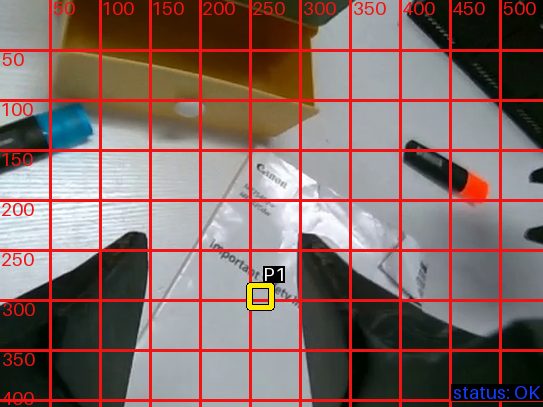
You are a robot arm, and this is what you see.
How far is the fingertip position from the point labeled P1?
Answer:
9.3 inches
